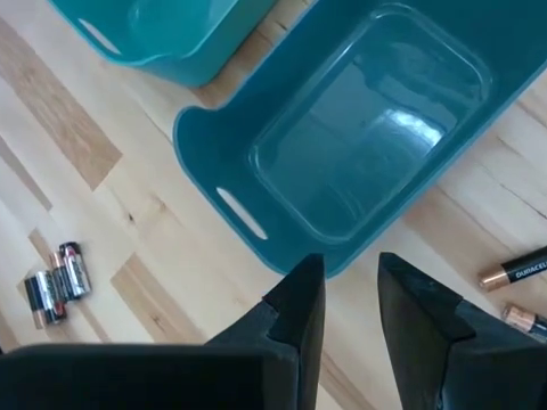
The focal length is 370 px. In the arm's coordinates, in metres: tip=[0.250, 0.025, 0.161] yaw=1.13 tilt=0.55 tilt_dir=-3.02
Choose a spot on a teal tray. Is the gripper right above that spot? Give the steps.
Teal tray: at (389, 79)
Going straight down, the gripper lands at: (400, 255)
Gap right in the image ≈ -0.005 m
Gap up in the image ≈ 0.129 m
Image right, in the arm's axes = (cos(yaw), sin(yaw)) = (cos(1.13), sin(1.13)) = (0.427, 0.904)
Image up, in the arm's axes = (-sin(yaw), cos(yaw)) = (-0.904, 0.427)
Move = gap right * image right + gap up * image up = -0.005 * (0.427, 0.904) + 0.129 * (-0.904, 0.427) = (-0.119, 0.051) m
Target = tip + move = (0.250, 0.025) + (-0.119, 0.051) = (0.131, 0.076) m
Distance to move = sqrt((-0.119)^2 + 0.051^2) = 0.129 m
Lined up (within 0.02 m)? 0.129 >= 0.02, so no
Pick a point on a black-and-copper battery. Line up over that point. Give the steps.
Black-and-copper battery: at (538, 261)
Going straight down, the gripper lands at: (400, 255)
Gap right in the image ≈ 0.087 m
Gap up in the image ≈ -0.003 m
Image right, in the arm's axes = (cos(yaw), sin(yaw)) = (cos(1.13), sin(1.13)) = (0.427, 0.904)
Image up, in the arm's axes = (-sin(yaw), cos(yaw)) = (-0.904, 0.427)
Move = gap right * image right + gap up * image up = 0.087 * (0.427, 0.904) + (-0.003) * (-0.904, 0.427) = (0.040, 0.077) m
Target = tip + move = (0.250, 0.025) + (0.040, 0.077) = (0.290, 0.102) m
Distance to move = sqrt(0.040^2 + 0.077^2) = 0.087 m
Lined up before the move (within 0.02 m)? 0.087 >= 0.02, so no
